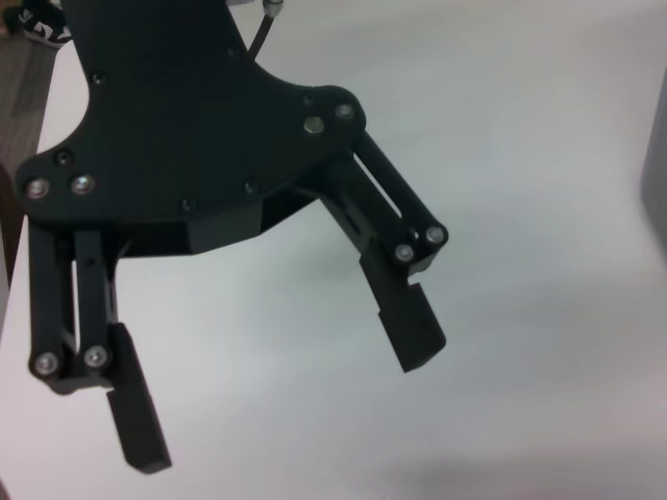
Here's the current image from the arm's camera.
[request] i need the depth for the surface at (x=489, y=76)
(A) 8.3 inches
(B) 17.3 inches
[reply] (B)
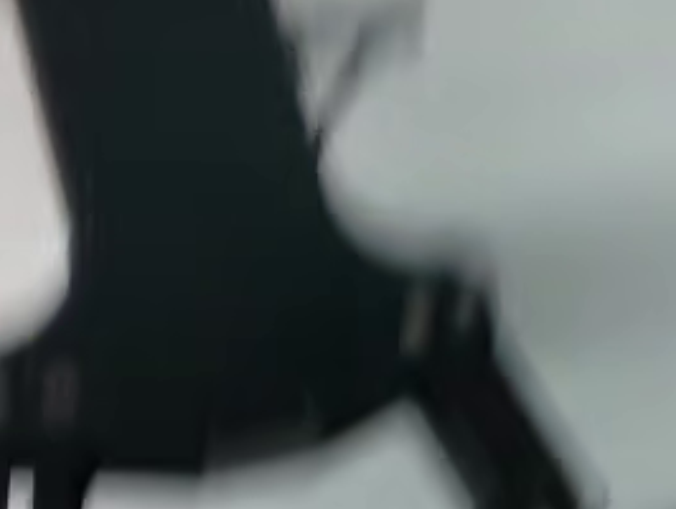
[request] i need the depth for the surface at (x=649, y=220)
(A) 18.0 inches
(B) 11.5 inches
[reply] (A)
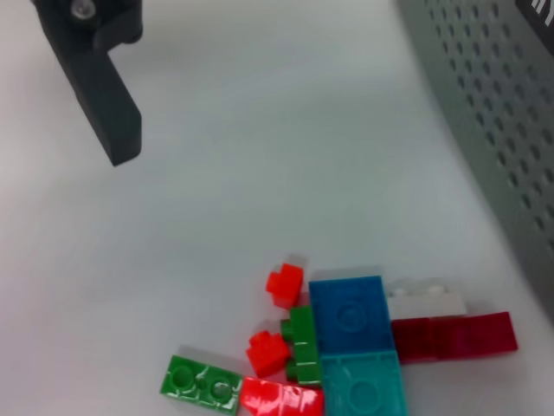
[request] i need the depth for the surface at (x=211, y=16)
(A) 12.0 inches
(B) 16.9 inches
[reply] (A)
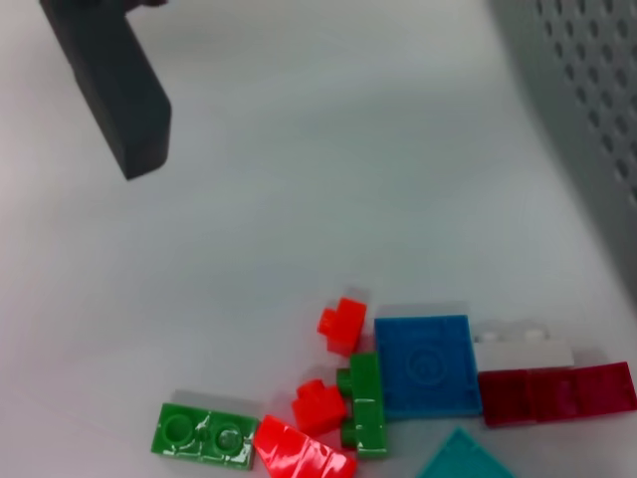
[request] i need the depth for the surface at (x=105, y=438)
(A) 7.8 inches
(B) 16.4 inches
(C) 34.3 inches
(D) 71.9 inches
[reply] (A)
